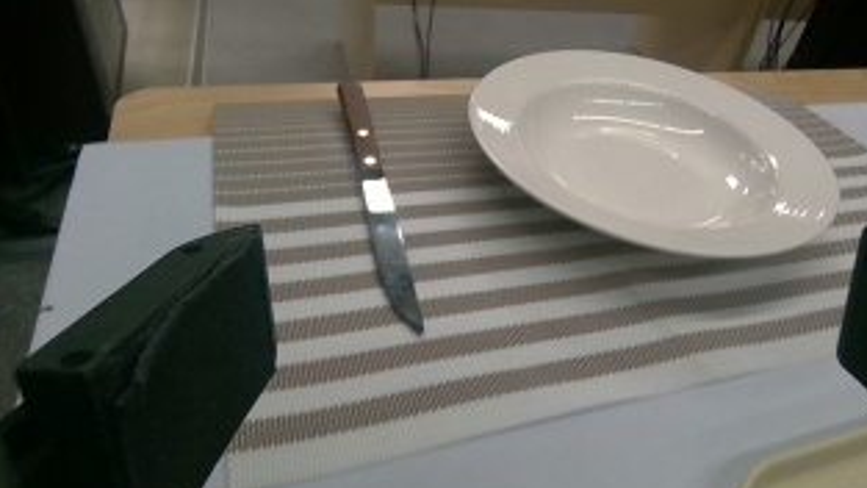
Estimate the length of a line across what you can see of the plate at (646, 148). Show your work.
True size ≈ 20.6 cm
Edges: (474, 94), (832, 213)
Apparent size = √((832 − 474)² + (213 − 94)²) = 377 px
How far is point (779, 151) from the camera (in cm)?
36.6
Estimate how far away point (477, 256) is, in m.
0.296
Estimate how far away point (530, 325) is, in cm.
26.8
